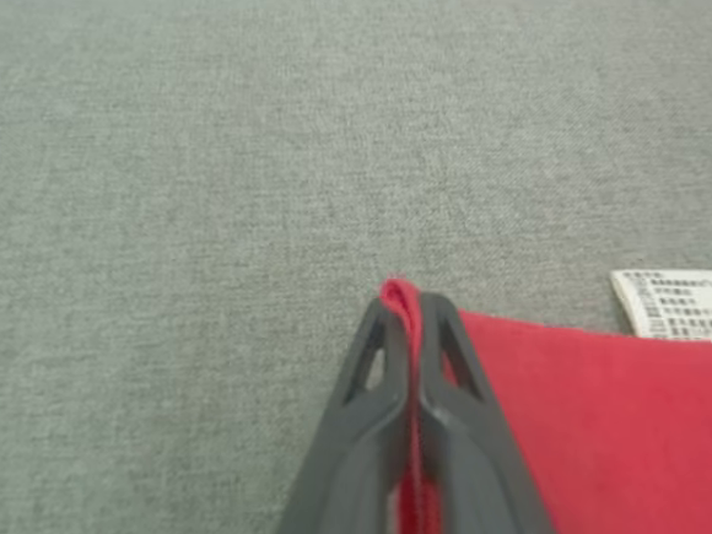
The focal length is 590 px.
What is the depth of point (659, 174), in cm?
15.4
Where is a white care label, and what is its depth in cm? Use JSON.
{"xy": [681, 306], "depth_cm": 13.2}
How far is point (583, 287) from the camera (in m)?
0.132
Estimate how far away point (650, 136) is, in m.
0.162
